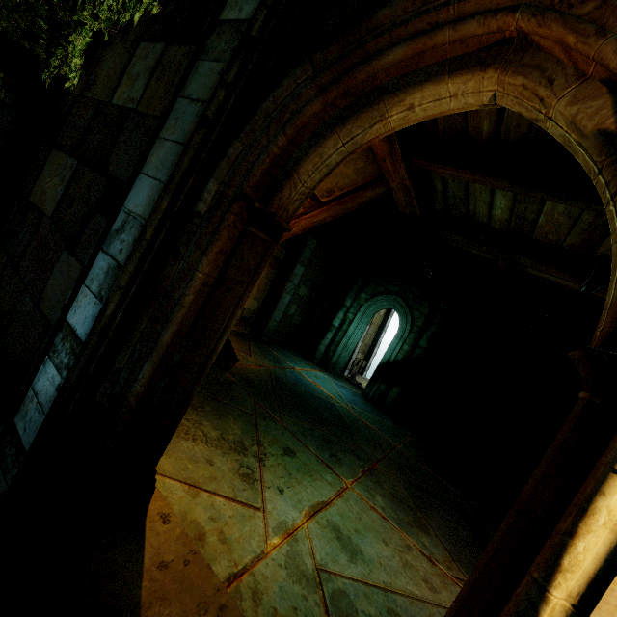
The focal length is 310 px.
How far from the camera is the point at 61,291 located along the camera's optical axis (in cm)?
311

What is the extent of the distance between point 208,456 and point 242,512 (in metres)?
0.97

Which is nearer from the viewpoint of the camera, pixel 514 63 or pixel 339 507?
pixel 514 63

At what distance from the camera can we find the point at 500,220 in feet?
14.8

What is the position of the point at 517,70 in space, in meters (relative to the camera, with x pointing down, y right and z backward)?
(-1.22, 1.07, -1.58)

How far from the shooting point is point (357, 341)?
540 inches

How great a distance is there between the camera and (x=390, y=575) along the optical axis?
4.13 m

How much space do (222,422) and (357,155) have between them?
187 inches

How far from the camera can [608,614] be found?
933 mm

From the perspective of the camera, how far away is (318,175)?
89.3 inches

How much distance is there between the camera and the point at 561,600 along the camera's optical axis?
1020 mm

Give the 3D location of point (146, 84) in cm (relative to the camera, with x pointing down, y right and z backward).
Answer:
(-231, -167, -318)

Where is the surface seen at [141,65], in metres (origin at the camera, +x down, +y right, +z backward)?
(-2.62, -1.80, -3.32)

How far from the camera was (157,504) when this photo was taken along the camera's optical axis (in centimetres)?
256

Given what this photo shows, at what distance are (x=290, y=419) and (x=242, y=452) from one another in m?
2.21

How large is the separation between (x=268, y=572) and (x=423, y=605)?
2247mm

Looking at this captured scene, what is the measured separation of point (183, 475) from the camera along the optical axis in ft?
12.7

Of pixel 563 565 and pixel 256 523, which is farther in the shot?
pixel 256 523

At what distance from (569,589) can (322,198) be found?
4429 mm

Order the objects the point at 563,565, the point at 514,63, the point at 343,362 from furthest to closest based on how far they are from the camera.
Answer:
the point at 343,362 > the point at 514,63 > the point at 563,565

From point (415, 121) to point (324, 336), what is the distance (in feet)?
39.7

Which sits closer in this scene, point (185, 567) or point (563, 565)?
point (563, 565)

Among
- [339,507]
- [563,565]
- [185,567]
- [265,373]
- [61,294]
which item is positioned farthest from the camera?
[265,373]
